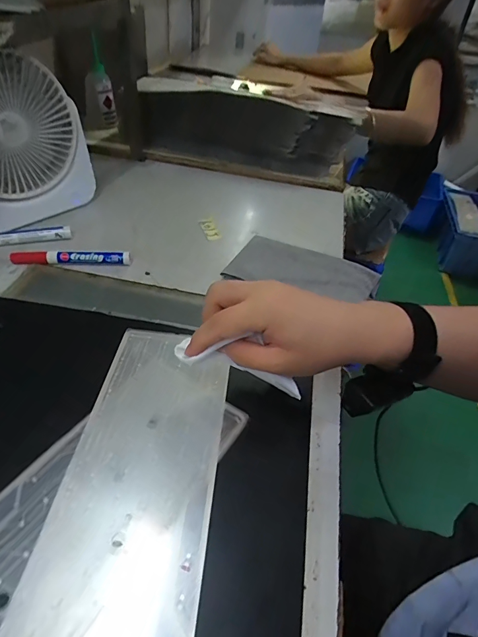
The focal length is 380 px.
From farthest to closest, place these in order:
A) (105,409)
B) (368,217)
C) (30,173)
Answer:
1. (368,217)
2. (30,173)
3. (105,409)

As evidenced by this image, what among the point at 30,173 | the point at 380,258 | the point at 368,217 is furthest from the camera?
the point at 380,258

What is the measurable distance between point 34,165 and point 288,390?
44.3 centimetres

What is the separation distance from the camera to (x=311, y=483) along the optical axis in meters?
0.30

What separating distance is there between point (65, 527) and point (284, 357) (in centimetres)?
19.3

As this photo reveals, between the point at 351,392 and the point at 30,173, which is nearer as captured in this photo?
the point at 351,392

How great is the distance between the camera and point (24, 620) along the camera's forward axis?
22.4 cm

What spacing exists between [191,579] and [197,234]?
42.1 cm

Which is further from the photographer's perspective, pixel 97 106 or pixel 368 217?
pixel 368 217

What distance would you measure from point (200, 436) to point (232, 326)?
3.93 inches

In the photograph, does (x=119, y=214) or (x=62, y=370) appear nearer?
(x=62, y=370)

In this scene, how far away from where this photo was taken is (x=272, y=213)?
74.7 centimetres

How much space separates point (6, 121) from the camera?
17.98 inches

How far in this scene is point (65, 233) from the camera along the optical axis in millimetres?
516

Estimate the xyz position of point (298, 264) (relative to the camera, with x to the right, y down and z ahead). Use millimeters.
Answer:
(77, -71, 501)

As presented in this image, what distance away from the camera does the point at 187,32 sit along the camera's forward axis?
56.19 inches

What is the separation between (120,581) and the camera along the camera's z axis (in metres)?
0.24

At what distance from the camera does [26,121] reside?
0.47m

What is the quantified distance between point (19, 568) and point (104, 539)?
0.170 feet

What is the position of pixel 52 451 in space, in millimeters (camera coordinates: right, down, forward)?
(-147, 105, 303)

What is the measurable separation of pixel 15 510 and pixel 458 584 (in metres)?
0.43

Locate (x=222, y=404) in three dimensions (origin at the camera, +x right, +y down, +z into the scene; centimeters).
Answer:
(-1.5, 7.7, 34.5)

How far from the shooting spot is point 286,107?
2.329ft
